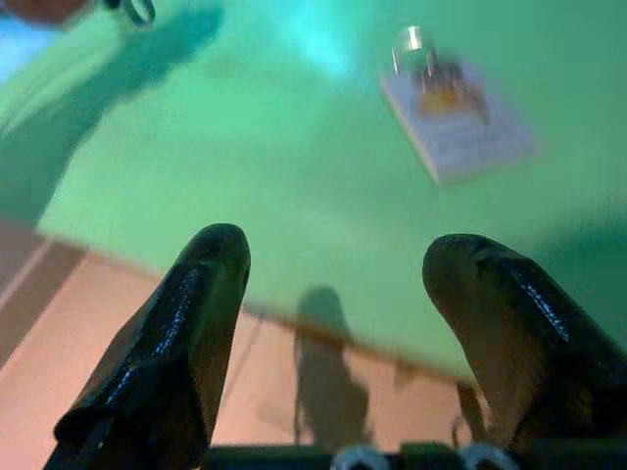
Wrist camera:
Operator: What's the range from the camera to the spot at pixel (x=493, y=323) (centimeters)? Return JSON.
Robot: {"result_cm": 7.4}
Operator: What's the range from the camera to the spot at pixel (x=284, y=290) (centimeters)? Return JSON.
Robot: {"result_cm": 16.0}
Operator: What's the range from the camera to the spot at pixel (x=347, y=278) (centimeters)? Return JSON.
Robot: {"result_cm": 15.6}
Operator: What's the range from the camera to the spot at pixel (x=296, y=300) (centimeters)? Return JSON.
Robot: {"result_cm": 15.7}
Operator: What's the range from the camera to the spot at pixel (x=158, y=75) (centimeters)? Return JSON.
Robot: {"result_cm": 25.8}
